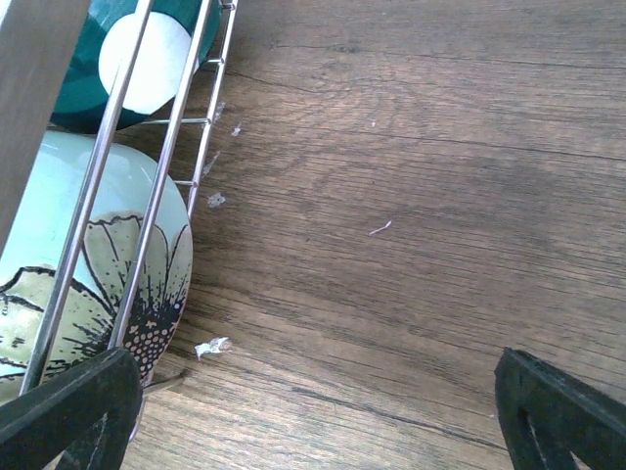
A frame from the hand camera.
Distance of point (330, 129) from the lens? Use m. 0.176 meters.
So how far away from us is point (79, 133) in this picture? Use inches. 7.0 inches.
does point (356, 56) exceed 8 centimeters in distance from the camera Yes.
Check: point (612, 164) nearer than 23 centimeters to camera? Yes.
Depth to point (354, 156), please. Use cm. 17.0 centimeters.
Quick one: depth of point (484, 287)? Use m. 0.142 meters.
